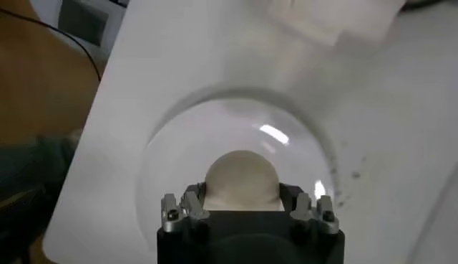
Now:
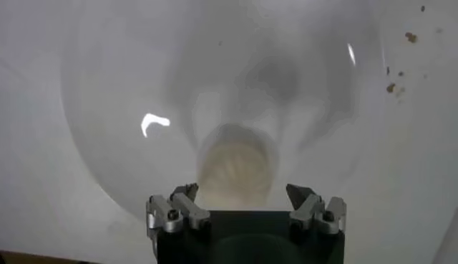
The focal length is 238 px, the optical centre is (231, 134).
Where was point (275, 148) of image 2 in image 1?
hidden
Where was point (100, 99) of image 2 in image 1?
[155, 186]
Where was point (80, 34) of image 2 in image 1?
[153, 150]
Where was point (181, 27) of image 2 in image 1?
[211, 150]
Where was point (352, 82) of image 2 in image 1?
[314, 199]
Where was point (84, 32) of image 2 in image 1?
[155, 149]
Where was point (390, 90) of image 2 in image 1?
[341, 205]
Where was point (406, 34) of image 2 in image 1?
[354, 172]
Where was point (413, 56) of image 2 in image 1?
[357, 186]
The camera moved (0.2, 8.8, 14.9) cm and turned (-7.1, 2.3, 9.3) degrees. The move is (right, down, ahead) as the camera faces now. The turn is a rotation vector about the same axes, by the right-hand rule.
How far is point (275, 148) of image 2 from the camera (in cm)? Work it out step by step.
Same point in image 1: hidden, so can't triangulate
Estimated depth ≈ 26.5 cm
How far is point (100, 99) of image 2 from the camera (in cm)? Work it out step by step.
Same point in image 1: (155, 186)
Lens distortion: small
Corrected for the turn = (155, 186) rotated by (7.1, -2.3, -9.3) degrees = (153, 169)
Shift in y = 169 - 99 = 70 px
Pixels from centre = 169 - 134 = 35 px
Depth = (focal length × move down - pixels from centre × move ahead) / shift = (238 × 8.8 - 35 × 14.9) / 70 = (2094.4 - 521.5) / 70 = 1572.9 / 70 = 22.5 cm
